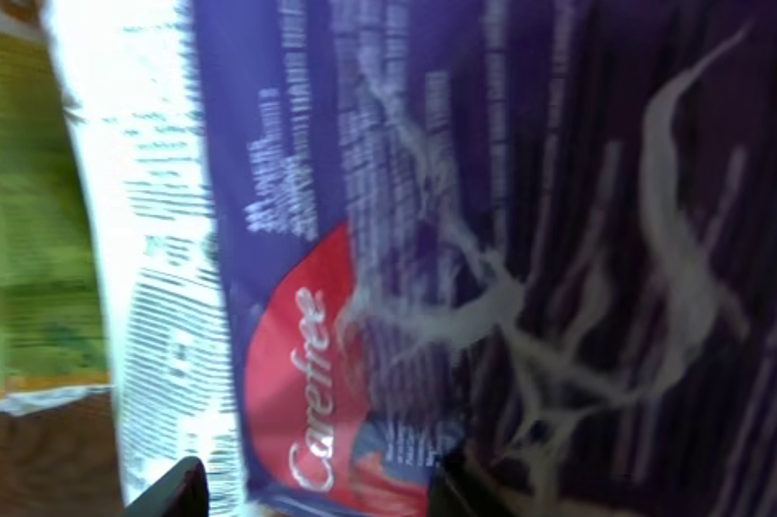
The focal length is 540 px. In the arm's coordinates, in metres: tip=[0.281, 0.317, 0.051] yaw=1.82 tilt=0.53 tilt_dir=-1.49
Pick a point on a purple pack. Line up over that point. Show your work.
Purple pack: at (526, 178)
Spot straight below the gripper: (338, 461)
Error right in the picture ≈ 0.026 m
Error up in the picture ≈ 0.055 m
Picture right, in the arm's axes = (cos(yaw), sin(yaw)) = (cos(1.82), sin(1.82)) = (-0.247, 0.969)
Picture up, in the arm's axes = (-sin(yaw), cos(yaw)) = (-0.969, -0.247)
Move = error right · picture right + error up · picture up = 0.026 · (-0.247, 0.969) + 0.055 · (-0.969, -0.247) = (-0.060, 0.012) m
Goal = tip + move = (0.281, 0.317) + (-0.060, 0.012) = (0.221, 0.329) m
Length of the move = √((-0.060)² + 0.012²) = 0.061 m
Lined up to begin with (within 0.02 m)? 0.061 ≥ 0.02, so no
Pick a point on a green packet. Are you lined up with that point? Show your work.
Green packet: at (15, 330)
Spot straight below the gripper: (338, 461)
Error right in the picture ≈ -0.102 m
Error up in the picture ≈ 0.004 m
Picture right, in the arm's axes = (cos(yaw), sin(yaw)) = (cos(1.82), sin(1.82)) = (-0.247, 0.969)
Picture up, in the arm's axes = (-sin(yaw), cos(yaw)) = (-0.969, -0.247)
Move = error right · picture right + error up · picture up = -0.102 · (-0.247, 0.969) + 0.004 · (-0.969, -0.247) = (0.021, -0.100) m
Goal = tip + move = (0.281, 0.317) + (0.021, -0.100) = (0.302, 0.217) m
Length of the move = √(0.021² + (-0.100)²) = 0.102 m
Lined up (within 0.02 m)? 0.102 ≥ 0.02, so no
